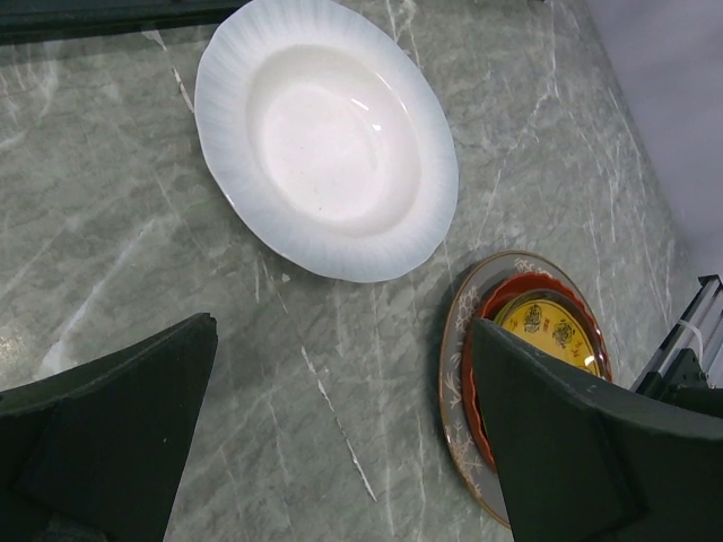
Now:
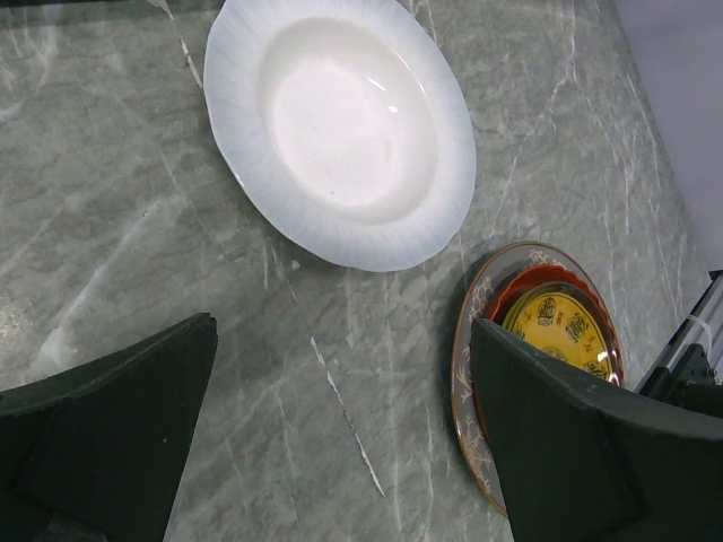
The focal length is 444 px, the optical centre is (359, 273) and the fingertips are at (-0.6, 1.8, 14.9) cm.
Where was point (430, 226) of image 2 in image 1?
[415, 238]
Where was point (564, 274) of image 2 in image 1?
[549, 282]
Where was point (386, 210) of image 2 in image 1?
[372, 224]
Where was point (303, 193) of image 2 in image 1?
[291, 210]
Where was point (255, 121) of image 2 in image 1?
[244, 143]
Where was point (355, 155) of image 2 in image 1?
[341, 172]
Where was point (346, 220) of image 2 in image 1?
[332, 234]
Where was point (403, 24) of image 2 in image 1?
[384, 47]
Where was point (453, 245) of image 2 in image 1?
[439, 256]
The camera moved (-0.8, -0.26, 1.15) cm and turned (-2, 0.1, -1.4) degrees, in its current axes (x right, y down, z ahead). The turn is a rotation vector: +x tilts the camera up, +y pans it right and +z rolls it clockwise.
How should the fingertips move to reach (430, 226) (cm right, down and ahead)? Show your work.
In image 1: (415, 238)
Lens distortion: small
Without the rotation = (415, 238) rotated by (2, -0.1, 1.4) degrees = (415, 224)
Parallax in x = 415 − 430 = -15 px
Pixels from centre = 415 − 359 = 56 px
Depth = (focal length × move right − pixels from centre × move ahead) ÷ parallax = (444 × (-0.8) − 56 × 1.15) ÷ (-15) = (-355.2 − 64.4) ÷ (-15) = -419.6 ÷ (-15) = 28.0 cm
Right of the camera = (x − centre x) × depth ÷ focal length = (430 − 359) × 28.0 ÷ 444 = 4.5 cm
Down from the camera = (y − centre y) × depth ÷ focal length = (226 − 273) × 28.0 ÷ 444 = -3.0 cm
Offset = (right, down, depth) − fingertips = (4.5, -3.0, 28.0) − (-0.6, 1.8, 14.9) = (5.1, -4.8, 13.1) cm
Between the fingers? no
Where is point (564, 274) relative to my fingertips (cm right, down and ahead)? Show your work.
In image 1: (549, 282)
Lens distortion: small
Without the rotation = (549, 282) rotated by (2, -0.1, 1.4) degrees = (548, 271)
Parallax in x = 548 − 564 = -16 px
Pixels from centre = 548 − 359 = 189 px
Depth = (focal length × move right − pixels from centre × move ahead) ÷ parallax = (444 × (-0.8) − 189 × 1.15) ÷ (-16) = (-355.2 − 217.35) ÷ (-16) = -572.55 ÷ (-16) = 35.8 cm
Right of the camera = (x − centre x) × depth ÷ focal length = (564 − 359) × 35.8 ÷ 444 = 16.5 cm
Down from the camera = (y − centre y) × depth ÷ focal length = (274 − 273) × 35.8 ÷ 444 = 0.1 cm
Offset = (right, down, depth) − fingertips = (16.5, 0.1, 35.8) − (-0.6, 1.8, 14.9) = (17.1, -1.7, 20.9) cm
Between the fingers? no
